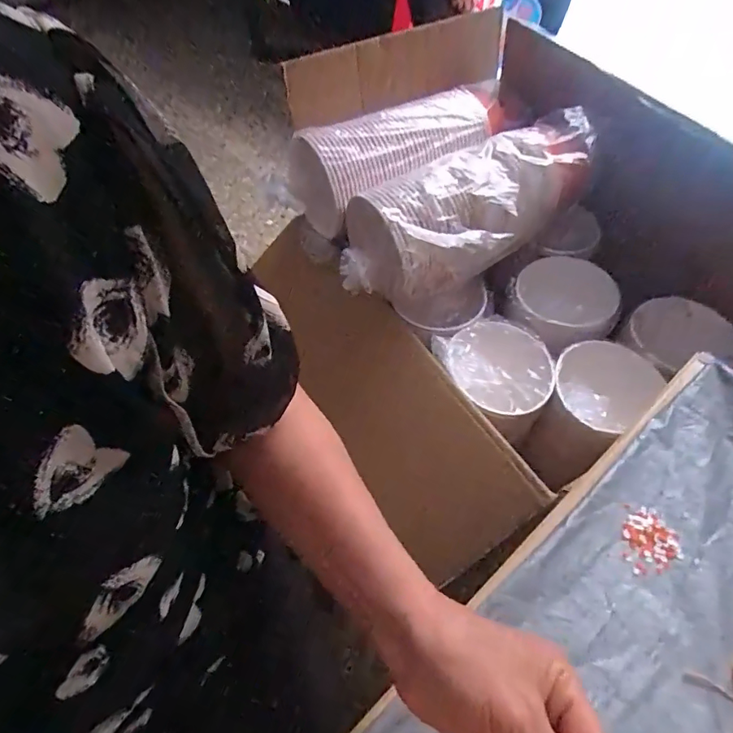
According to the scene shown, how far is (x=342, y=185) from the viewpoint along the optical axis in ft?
2.440

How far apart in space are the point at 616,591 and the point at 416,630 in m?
0.199

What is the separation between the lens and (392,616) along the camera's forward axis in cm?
28.5

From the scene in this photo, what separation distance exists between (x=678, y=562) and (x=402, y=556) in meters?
0.242

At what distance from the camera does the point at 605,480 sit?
428 mm

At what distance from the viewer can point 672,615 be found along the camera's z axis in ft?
1.198

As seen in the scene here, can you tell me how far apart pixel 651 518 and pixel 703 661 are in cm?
10.4

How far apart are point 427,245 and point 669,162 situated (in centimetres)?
44.2

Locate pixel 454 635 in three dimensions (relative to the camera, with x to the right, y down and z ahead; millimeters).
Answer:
(49, 151, 270)

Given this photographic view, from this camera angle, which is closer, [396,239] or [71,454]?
[71,454]

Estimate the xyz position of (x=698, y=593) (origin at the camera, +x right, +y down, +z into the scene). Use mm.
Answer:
(256, 175, 372)

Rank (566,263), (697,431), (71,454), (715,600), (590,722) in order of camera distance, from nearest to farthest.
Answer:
(71,454) < (590,722) < (715,600) < (697,431) < (566,263)

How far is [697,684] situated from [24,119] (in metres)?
0.500

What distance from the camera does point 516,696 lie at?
24.9 centimetres

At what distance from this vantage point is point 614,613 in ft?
1.210

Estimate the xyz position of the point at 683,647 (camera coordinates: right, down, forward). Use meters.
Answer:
(0.233, 0.206, 0.354)

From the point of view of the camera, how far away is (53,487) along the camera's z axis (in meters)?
0.210

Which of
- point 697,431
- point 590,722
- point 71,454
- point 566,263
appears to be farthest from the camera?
point 566,263

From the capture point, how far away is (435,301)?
2.532 ft

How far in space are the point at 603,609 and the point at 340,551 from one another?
217 millimetres

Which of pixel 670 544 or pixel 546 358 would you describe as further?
pixel 546 358

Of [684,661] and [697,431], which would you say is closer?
[684,661]

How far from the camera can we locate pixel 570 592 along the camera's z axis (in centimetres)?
37.7
